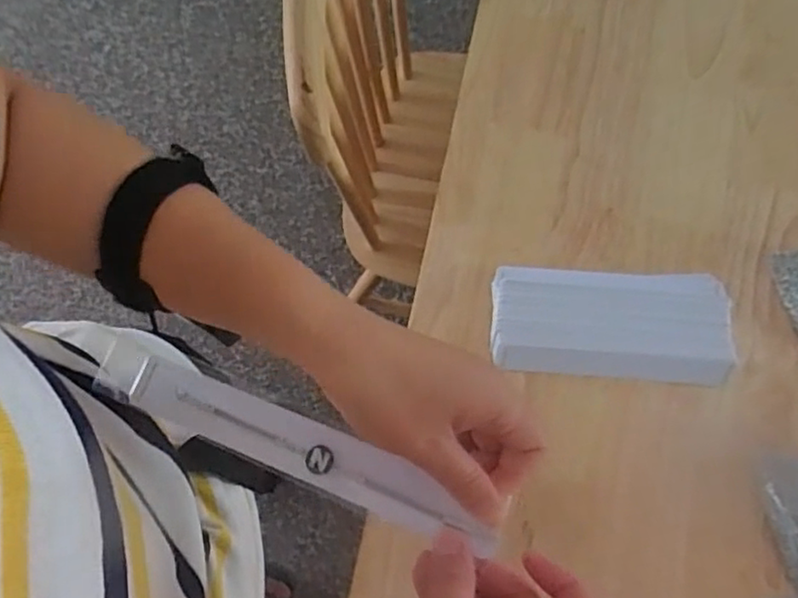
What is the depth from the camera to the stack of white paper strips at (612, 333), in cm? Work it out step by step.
Edges: (490, 321), (733, 332)
True size across the view ≈ 21.5 cm
Size in the image = √((733 − 490)² + (332 − 321)²) = 243 px
Focal length ≈ 660 px
Depth = focal length × true size / size in the image = 660 × 21.5 / 243 = 58.4 cm
